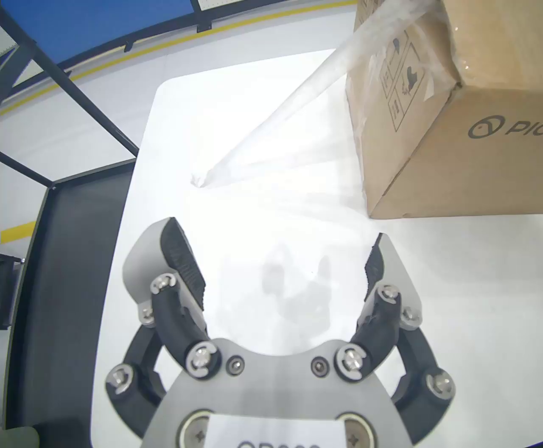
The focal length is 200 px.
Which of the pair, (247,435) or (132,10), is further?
(132,10)

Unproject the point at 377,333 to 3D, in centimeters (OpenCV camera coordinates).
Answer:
(3.6, 3.8, 6.8)

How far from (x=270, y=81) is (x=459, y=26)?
12.95 inches

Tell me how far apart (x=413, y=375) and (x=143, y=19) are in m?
2.621

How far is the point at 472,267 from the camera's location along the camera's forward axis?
0.669 ft

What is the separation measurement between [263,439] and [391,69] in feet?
0.754

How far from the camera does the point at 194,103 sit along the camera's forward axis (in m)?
0.370

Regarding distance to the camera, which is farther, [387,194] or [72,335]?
[72,335]

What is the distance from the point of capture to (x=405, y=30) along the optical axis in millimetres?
126

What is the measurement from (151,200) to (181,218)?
6.4 cm

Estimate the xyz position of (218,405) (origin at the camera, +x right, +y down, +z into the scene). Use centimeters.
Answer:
(-1.5, 4.8, 5.1)

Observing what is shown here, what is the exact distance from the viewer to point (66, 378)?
0.380 m

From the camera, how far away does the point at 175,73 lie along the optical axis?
1.479 m

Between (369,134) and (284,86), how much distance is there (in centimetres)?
21.2

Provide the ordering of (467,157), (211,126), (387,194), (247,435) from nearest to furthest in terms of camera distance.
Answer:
(247,435)
(467,157)
(387,194)
(211,126)

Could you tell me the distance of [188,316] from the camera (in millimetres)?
75

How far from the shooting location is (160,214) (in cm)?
28.8

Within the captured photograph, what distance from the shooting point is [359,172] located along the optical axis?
0.879ft

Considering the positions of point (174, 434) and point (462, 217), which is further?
point (462, 217)

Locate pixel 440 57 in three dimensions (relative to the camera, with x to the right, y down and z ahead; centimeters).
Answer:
(8.9, -9.0, 9.8)

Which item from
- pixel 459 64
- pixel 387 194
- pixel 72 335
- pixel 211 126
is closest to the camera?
pixel 459 64

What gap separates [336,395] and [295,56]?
0.488 meters

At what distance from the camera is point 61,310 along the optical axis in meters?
0.454
